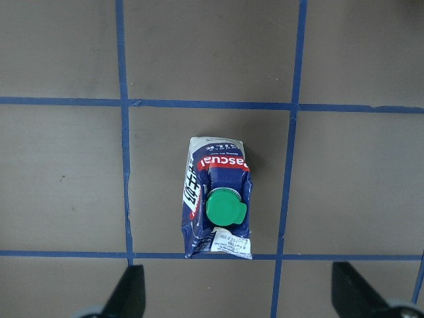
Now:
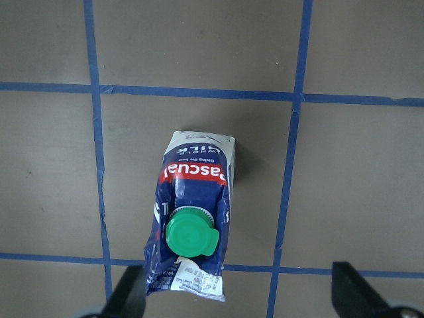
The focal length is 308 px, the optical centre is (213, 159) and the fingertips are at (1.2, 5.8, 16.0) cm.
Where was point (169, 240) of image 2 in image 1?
[209, 212]
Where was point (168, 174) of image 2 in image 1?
[205, 164]
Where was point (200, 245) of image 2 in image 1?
[232, 216]
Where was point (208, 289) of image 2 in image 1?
[239, 249]
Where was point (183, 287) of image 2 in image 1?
[220, 248]
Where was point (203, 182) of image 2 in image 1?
[231, 169]
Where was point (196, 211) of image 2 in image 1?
[228, 190]
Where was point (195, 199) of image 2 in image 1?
[227, 181]
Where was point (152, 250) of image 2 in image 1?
[190, 225]
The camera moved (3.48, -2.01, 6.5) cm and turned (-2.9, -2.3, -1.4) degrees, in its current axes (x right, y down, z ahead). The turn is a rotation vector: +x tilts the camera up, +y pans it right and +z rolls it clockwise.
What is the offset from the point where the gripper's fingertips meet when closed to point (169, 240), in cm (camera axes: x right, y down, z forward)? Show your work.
In image 1: (209, 212)
Lens distortion: small
With the camera's turn undone = (209, 212) rotated by (2.9, 2.3, 1.4) degrees = (220, 196)
Disparity in x = 220 - 169 = 51 px
Pixels from centre = 220 - 213 = 7 px
Depth = (focal length * move right - pixels from centre * move ahead) / disparity = (308 * 3.48 - 7 * 6.5) / 51 = (1071.84 - 45.5) / 51 = 1026.34 / 51 = 20.1 cm
Right of the camera = (x - centre x) * depth / focal length = (169 - 213) * 20.1 / 308 = -2.9 cm
Down from the camera = (y - centre y) * depth / focal length = (240 - 159) * 20.1 / 308 = 5.3 cm
From the fingertips = (right, down, depth) - fingertips = (-2.9, 5.3, 20.1) - (1.2, 5.8, 16.0) = (-4.1, -0.5, 4.1) cm
Between the fingers? no
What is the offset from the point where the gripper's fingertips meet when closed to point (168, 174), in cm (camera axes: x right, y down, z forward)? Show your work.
In image 1: (205, 164)
Lens distortion: small
With the camera's turn undone = (205, 164) rotated by (2.9, 2.3, 1.4) degrees = (217, 148)
Disparity in x = 217 - 168 = 49 px
Pixels from centre = 217 - 213 = 4 px
Depth = (focal length * move right - pixels from centre * move ahead) / disparity = (308 * 3.48 - 4 * 6.5) / 49 = (1071.84 - 26) / 49 = 1045.84 / 49 = 21.3 cm
Right of the camera = (x - centre x) * depth / focal length = (168 - 213) * 21.3 / 308 = -3.1 cm
Down from the camera = (y - centre y) * depth / focal length = (174 - 159) * 21.3 / 308 = 1.0 cm
From the fingertips = (right, down, depth) - fingertips = (-3.1, 1.0, 21.3) - (1.2, 5.8, 16.0) = (-4.3, -4.8, 5.3) cm
Between the fingers? no
